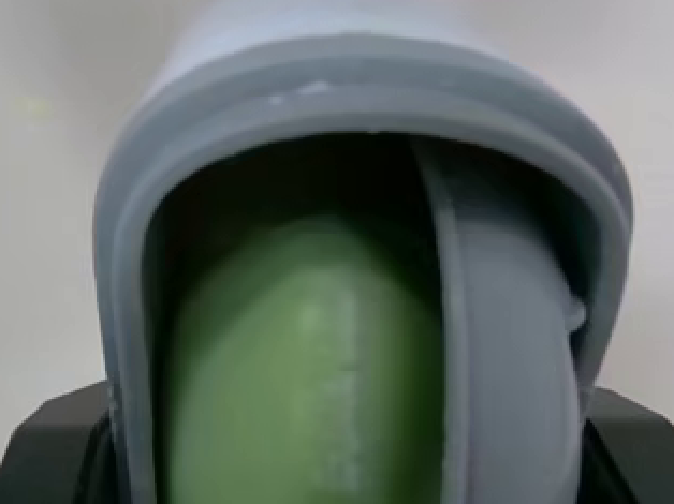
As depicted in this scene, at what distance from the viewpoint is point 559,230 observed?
6.9 cm

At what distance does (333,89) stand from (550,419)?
0.028 metres

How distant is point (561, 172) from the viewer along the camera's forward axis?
0.065 m

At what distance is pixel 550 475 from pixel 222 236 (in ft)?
0.100

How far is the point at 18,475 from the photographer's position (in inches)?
2.45

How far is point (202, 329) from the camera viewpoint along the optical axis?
0.208 feet

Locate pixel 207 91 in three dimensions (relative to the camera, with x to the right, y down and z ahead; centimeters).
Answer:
(-0.9, -1.1, 5.9)

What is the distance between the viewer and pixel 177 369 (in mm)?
65

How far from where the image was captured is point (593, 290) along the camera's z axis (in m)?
0.072

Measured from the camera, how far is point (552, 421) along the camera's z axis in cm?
6.1

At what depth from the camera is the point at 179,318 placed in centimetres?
6.6

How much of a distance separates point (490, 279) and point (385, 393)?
1.1cm

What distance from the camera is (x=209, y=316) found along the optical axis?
6.3cm

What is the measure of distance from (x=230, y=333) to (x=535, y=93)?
0.028 metres

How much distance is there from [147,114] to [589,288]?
3.8cm

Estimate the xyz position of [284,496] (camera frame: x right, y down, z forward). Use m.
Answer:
(-0.004, 0.018, 0.059)

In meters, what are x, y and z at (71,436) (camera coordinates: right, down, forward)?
(-0.022, 0.015, 0.067)
